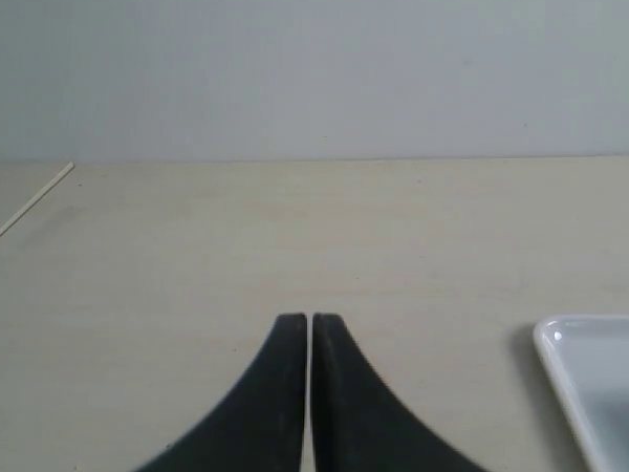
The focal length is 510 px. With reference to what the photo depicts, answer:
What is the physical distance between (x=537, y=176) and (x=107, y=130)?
0.555 m

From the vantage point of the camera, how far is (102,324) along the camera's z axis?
43.2 cm

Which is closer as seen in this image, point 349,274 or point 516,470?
point 516,470

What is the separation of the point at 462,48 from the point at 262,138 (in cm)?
27.2

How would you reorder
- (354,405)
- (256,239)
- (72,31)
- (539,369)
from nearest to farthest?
(354,405), (539,369), (256,239), (72,31)

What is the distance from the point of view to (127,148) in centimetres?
70.6

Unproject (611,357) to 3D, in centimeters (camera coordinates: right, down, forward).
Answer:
(21.0, 8.5, 37.5)

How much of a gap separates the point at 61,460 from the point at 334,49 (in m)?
0.493

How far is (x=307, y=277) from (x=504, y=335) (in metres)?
0.172

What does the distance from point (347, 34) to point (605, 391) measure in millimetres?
446

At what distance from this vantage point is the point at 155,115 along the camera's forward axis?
674 mm

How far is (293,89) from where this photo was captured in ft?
2.102

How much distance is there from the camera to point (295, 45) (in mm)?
609

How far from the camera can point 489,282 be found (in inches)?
17.94

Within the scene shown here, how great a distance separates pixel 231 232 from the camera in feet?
1.800

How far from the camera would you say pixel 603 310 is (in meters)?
0.419

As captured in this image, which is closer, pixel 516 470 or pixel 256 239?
pixel 516 470

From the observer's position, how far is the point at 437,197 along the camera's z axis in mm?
593

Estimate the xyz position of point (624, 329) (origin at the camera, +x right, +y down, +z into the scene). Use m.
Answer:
(0.230, 0.069, 0.394)

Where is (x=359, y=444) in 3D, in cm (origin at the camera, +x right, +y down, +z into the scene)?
(0.6, 2.7, 6.9)

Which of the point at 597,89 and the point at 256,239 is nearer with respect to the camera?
the point at 256,239

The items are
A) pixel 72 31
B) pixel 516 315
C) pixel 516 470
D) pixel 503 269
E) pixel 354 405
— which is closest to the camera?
pixel 354 405

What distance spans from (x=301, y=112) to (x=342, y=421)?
613 millimetres
